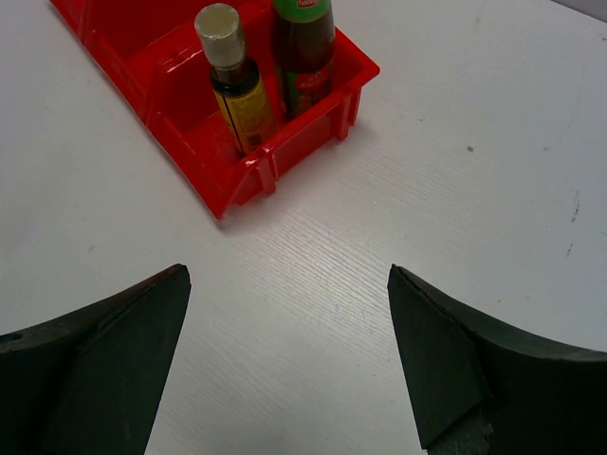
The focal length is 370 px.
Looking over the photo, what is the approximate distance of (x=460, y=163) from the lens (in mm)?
360

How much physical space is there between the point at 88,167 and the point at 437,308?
0.382m

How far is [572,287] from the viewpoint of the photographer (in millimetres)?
323

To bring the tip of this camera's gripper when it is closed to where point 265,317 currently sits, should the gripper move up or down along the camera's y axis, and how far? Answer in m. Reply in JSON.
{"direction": "down", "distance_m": 0.057}

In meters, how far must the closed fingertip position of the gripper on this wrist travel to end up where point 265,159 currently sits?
0.160

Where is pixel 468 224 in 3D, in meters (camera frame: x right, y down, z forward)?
(0.152, -0.008, 0.343)

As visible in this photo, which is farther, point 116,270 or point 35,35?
point 35,35

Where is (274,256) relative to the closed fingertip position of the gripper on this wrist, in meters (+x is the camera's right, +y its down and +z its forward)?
(-0.020, 0.005, 0.190)

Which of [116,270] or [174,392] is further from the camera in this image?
[116,270]

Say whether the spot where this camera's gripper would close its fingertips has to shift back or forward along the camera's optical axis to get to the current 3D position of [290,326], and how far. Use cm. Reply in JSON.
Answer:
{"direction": "forward", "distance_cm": 17.2}

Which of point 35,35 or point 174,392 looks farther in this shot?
point 35,35

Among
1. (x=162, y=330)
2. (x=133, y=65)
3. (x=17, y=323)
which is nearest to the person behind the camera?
(x=162, y=330)

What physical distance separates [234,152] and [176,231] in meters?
0.095

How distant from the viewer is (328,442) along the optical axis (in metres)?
0.294

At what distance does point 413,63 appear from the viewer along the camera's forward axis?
0.395m

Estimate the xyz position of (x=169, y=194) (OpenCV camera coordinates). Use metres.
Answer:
(-0.131, -0.037, 0.360)

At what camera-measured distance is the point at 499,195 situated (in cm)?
35.0

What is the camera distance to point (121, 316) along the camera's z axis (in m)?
0.093

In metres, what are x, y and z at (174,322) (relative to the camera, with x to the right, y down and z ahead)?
(-0.046, 0.032, 0.131)

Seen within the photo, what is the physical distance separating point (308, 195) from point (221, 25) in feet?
0.554

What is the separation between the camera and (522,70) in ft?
1.275

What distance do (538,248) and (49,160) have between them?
0.482m

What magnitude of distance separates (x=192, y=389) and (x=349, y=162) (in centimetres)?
24.9

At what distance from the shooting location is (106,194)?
1.188 ft

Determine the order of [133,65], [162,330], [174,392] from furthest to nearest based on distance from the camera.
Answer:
[133,65], [174,392], [162,330]

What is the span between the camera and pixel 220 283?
334 mm

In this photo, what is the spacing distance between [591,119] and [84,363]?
466mm
